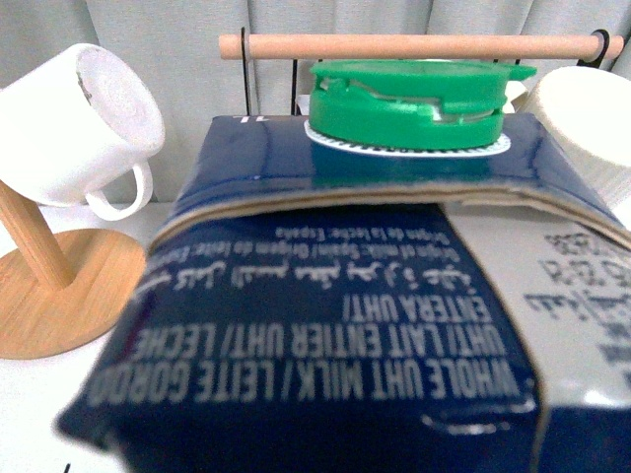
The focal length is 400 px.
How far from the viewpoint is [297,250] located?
0.063 metres

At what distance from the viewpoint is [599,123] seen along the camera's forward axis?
189mm

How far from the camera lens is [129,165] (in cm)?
21.7

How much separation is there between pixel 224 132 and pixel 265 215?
45 mm

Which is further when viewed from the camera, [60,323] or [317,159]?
[60,323]

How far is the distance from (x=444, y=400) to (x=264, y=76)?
300 mm

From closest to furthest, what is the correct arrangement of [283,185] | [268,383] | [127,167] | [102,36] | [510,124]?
1. [268,383]
2. [283,185]
3. [510,124]
4. [127,167]
5. [102,36]

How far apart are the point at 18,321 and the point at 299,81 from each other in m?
0.257

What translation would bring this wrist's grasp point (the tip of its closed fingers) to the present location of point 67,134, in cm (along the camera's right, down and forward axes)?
(-13.1, -7.4, 9.0)

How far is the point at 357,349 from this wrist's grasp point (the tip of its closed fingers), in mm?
53

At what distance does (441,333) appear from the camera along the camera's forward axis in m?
0.052

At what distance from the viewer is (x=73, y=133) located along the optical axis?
0.629ft

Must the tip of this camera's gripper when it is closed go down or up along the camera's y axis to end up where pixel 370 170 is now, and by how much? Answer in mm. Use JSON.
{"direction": "up", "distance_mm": 36}

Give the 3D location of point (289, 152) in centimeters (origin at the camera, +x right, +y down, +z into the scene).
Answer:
(-0.6, -2.0, 8.8)

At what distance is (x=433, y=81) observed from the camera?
0.077 meters

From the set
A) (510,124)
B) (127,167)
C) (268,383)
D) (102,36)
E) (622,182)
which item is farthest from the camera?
(102,36)

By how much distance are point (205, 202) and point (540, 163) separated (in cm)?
7.2

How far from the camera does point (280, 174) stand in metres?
0.079

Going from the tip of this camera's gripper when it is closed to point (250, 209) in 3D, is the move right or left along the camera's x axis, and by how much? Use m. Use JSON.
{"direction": "left", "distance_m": 0.021}

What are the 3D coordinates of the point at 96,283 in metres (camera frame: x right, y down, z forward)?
(-0.165, 0.031, 0.293)

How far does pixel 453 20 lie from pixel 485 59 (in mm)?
56

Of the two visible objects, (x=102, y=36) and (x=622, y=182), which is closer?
(x=622, y=182)

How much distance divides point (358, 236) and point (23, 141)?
20.3 centimetres

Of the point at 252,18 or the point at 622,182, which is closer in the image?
the point at 622,182

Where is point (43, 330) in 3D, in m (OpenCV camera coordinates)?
(-0.182, 0.060, 0.261)

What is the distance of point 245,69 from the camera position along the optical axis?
23.1 centimetres

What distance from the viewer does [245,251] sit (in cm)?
6.3
